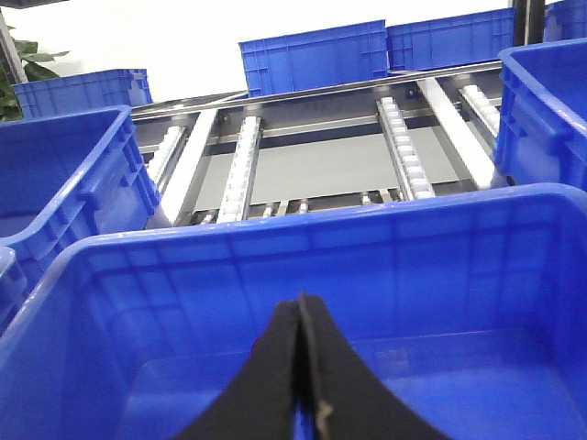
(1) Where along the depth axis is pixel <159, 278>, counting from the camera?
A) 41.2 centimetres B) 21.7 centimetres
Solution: A
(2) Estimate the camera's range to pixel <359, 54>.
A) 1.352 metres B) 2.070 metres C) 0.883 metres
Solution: A
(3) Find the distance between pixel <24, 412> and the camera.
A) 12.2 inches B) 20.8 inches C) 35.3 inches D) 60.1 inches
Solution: A
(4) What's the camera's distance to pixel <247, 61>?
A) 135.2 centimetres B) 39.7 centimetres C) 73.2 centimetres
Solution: A
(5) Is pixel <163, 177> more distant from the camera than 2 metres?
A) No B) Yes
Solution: A
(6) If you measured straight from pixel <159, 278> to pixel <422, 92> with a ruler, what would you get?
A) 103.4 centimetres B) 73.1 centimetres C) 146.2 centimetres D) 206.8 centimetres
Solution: B
